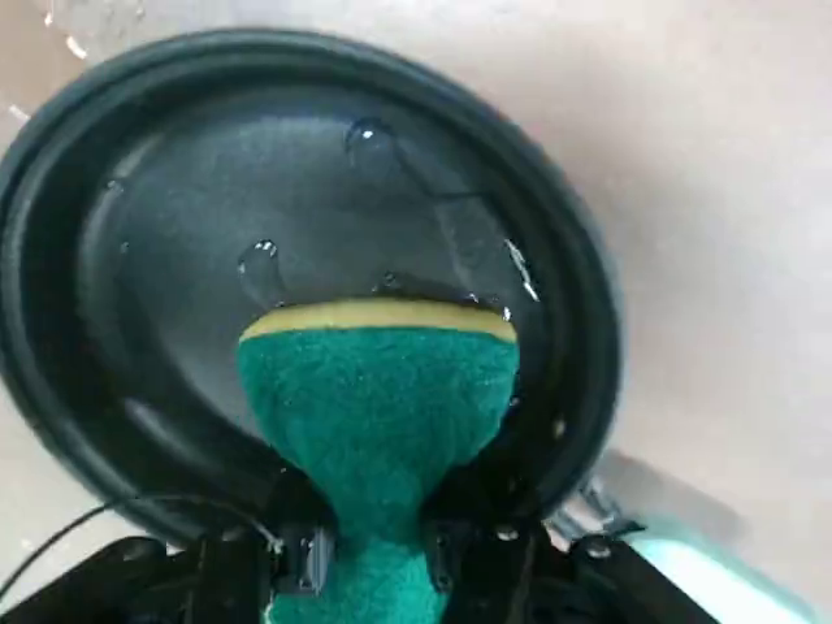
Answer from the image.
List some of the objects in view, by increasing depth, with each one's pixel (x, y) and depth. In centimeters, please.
- light teal plastic object: [729, 590], 13.5 cm
- black frying pan: [180, 191], 13.5 cm

